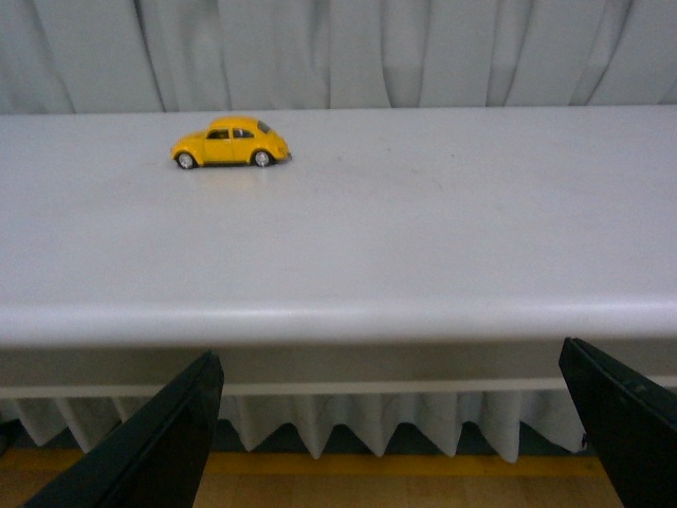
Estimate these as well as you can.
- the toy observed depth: 45cm
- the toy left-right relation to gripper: left
